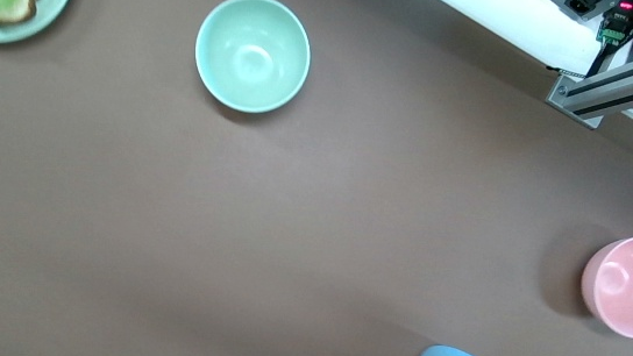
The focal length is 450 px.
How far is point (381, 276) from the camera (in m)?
0.611
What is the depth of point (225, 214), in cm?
59.4
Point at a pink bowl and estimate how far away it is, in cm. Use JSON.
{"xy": [607, 271], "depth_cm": 60.9}
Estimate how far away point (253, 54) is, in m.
0.571
